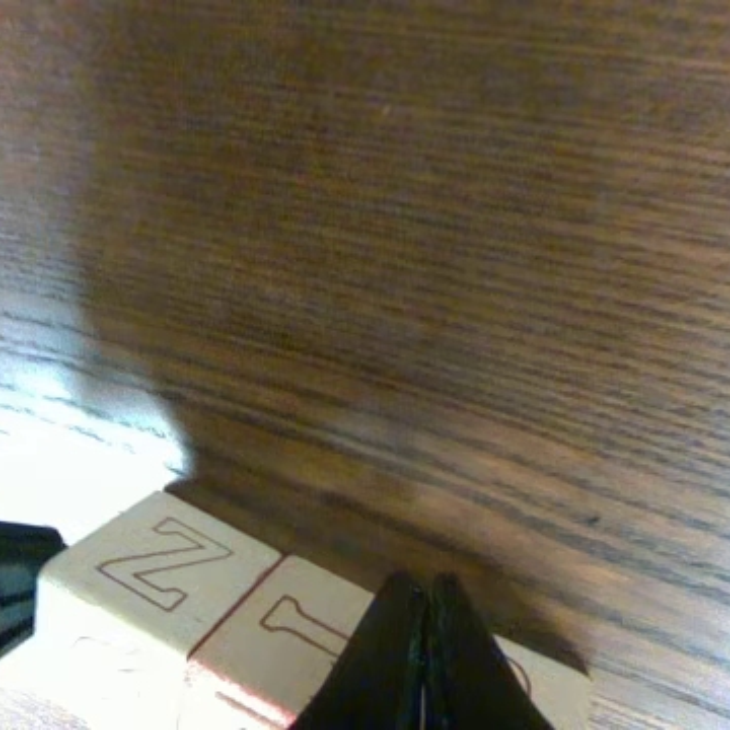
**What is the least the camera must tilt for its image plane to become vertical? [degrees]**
around 60°

